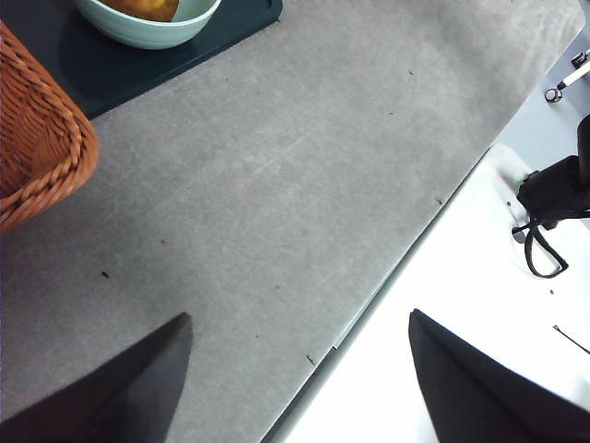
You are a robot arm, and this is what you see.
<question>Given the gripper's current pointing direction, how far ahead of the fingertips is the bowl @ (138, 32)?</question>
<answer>22.5 cm</answer>
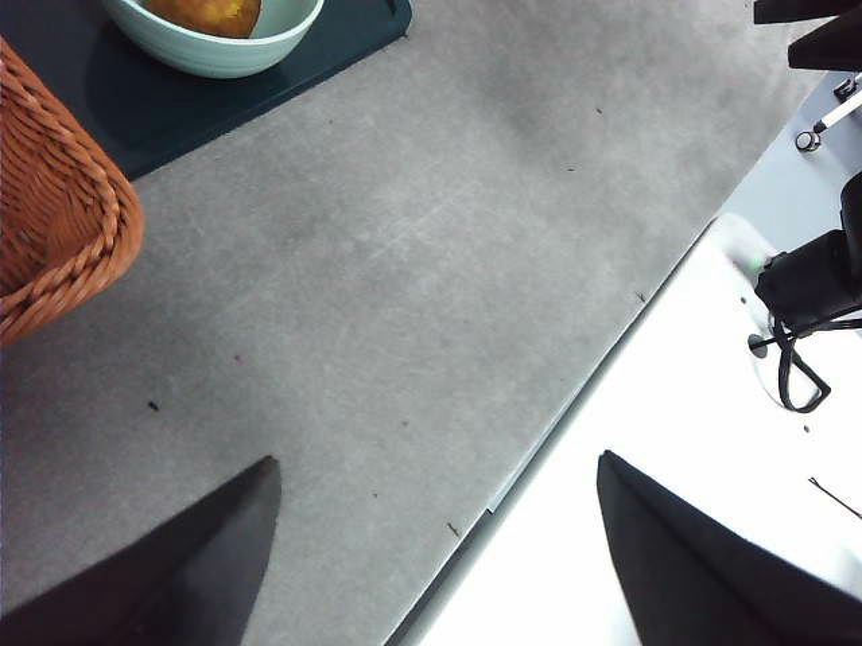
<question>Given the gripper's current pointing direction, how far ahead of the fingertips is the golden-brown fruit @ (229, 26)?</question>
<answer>25.6 cm</answer>
